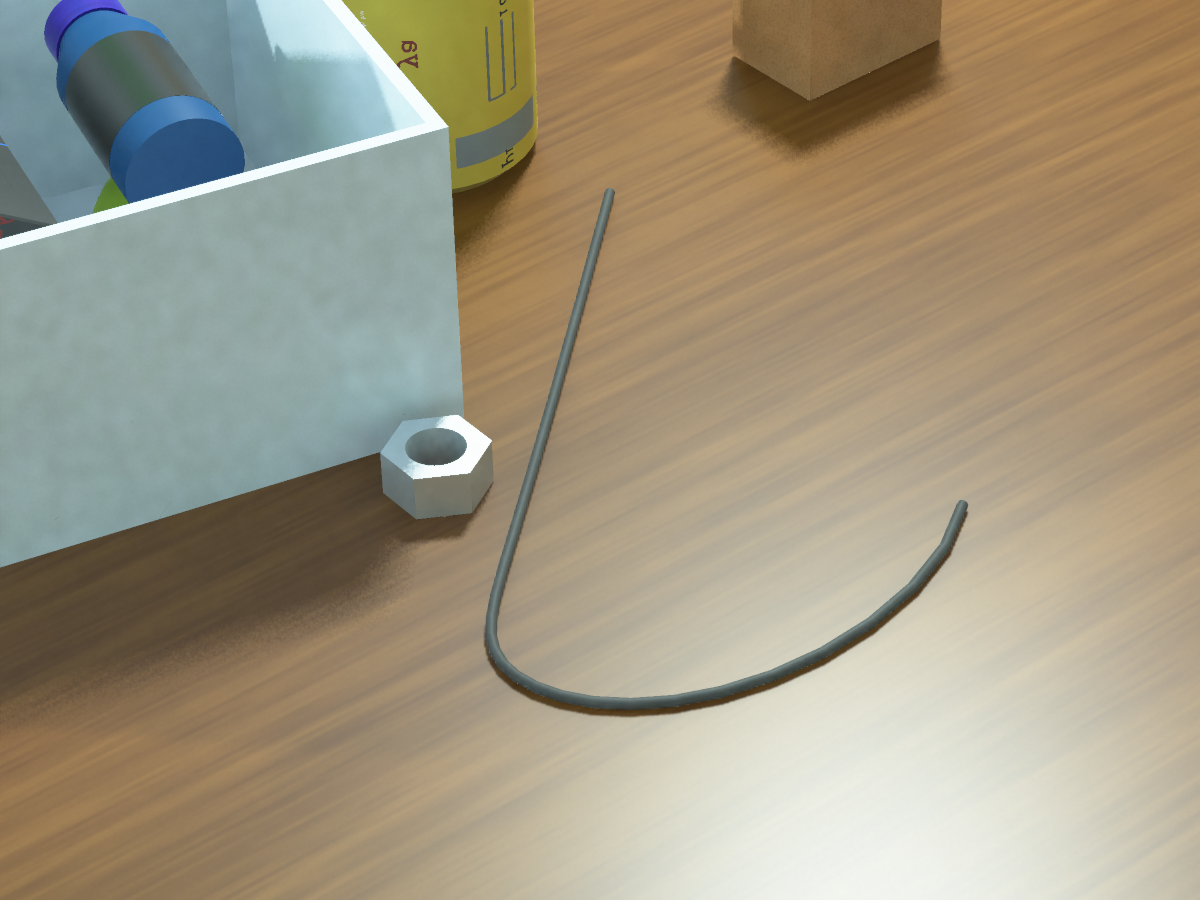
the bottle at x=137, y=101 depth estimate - 1.22 meters
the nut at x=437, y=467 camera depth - 1.21 meters
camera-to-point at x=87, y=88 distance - 1.24 meters
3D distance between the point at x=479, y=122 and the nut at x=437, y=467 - 0.19 meters
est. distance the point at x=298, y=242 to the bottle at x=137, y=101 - 0.09 meters
